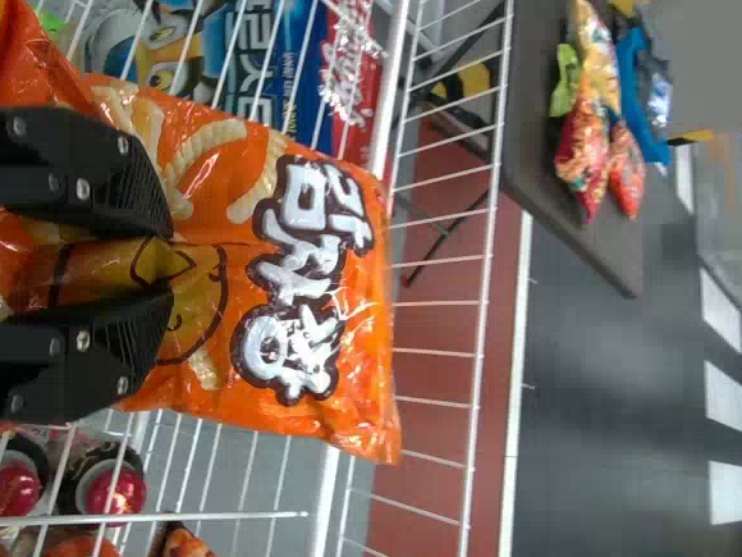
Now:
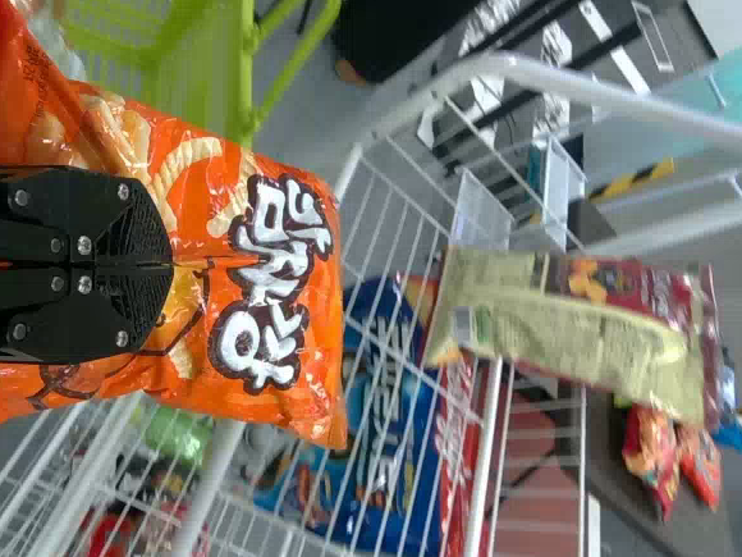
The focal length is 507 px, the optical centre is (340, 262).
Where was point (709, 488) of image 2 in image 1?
[632, 200]
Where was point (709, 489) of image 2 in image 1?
[632, 201]
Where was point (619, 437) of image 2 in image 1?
[551, 145]
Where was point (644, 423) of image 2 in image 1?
[578, 128]
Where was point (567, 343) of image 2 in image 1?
out of view
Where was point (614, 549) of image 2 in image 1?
[540, 283]
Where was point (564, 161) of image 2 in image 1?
out of view
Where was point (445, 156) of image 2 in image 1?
out of view
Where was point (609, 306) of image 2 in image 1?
out of view
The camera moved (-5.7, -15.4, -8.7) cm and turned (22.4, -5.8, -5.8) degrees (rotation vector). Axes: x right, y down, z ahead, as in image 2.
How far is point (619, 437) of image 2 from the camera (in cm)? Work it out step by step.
In image 1: (551, 145)
Lens distortion: small
Without the rotation = (551, 145) rotated by (-22.4, 5.8, 5.8) degrees = (614, 371)
Shift in y = 371 - 437 = -66 px
Pixels from centre = 371 - 262 = 109 px
Depth = (focal length * move down - pixels from centre * move ahead) / shift = (507 * (-15.4) - 109 * (-8.7)) / (-66) = (-7807.8 - (-948.3)) / (-66) = -6859.5 / (-66) = 103.9 cm
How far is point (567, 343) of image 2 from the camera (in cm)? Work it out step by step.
In image 1: out of view, so can't triangulate
Depth by eye ≈ 41.1 cm
